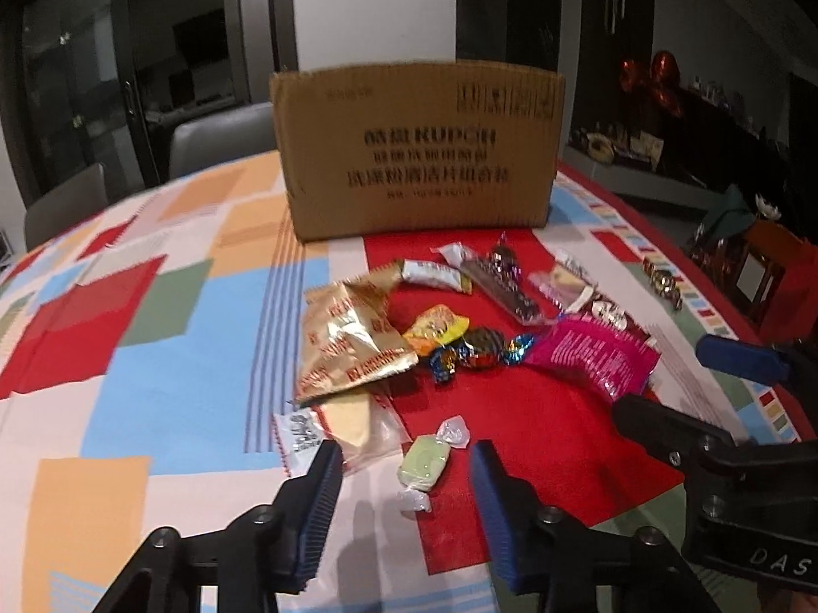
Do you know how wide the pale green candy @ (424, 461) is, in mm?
Around 17 mm across.
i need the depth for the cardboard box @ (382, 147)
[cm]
Depth: 23.1 cm.
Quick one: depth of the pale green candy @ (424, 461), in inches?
Maybe 5.8 in.
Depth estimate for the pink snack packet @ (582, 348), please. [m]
About 0.169 m from the camera.
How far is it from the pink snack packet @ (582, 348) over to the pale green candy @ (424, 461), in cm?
I get 10.1 cm.
